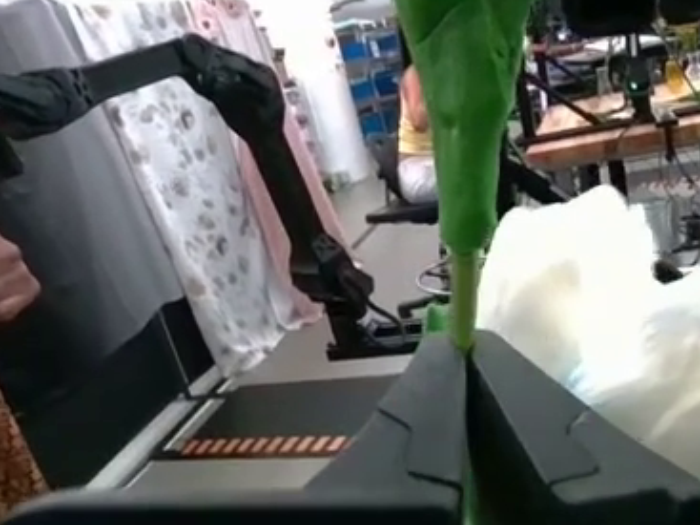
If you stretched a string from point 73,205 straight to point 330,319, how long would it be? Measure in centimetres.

181 cm

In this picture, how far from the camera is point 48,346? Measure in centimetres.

220 cm

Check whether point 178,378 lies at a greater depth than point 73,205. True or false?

true

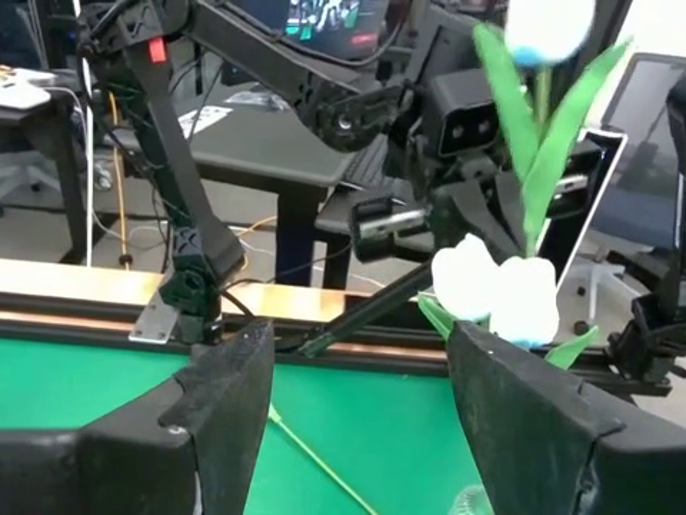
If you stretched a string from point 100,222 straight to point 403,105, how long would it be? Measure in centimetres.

234 cm

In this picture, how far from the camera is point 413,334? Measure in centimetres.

67 cm

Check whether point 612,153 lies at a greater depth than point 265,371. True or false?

true

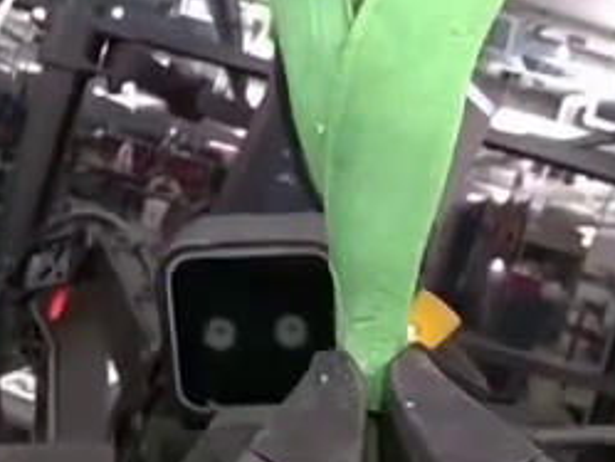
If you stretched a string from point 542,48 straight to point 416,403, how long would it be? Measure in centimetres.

358 cm

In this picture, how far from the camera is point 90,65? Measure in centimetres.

81 cm

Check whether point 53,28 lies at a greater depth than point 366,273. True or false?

true

